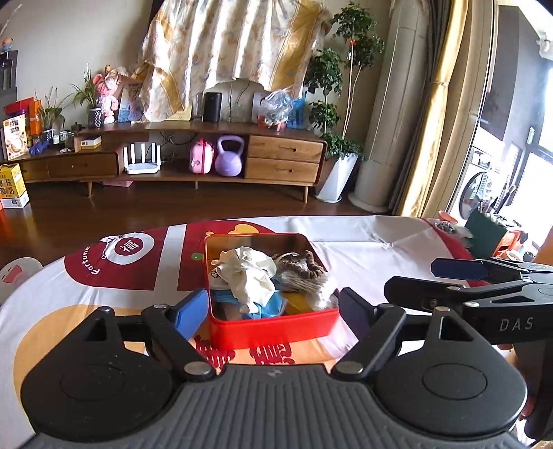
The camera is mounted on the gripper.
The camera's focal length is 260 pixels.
Estimate, in the real 3D scene, the distance from the spot at pixel <268, 175> to the spot at pixel <76, 277>. Measure in centimetres. No need to be exact. Return JSON. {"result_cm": 142}
What is the depth value of the spot at pixel <93, 63> (centimetres)? No need to be exact. Return JSON. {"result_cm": 120}
I want to know how far the spot at pixel <76, 277> is from the camera. Measure in centimetres. No need to be exact. Return JSON. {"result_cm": 34}
What depth would a depth sensor at the camera report for the spot at pixel <356, 187> (centimetres)? No need to be exact. Return JSON. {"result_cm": 198}
Depth estimate for the spot at pixel <268, 175>, please. Measure in centimetres. No need to be exact. Return JSON. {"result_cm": 166}
So is the spot at pixel <432, 289> further from the camera than 30 centimetres, would you say? Return JSON. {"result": false}
How far off is the spot at pixel <174, 350> from whoever took this picture (centimetres)? No need to be exact. Return JSON. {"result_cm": 7}
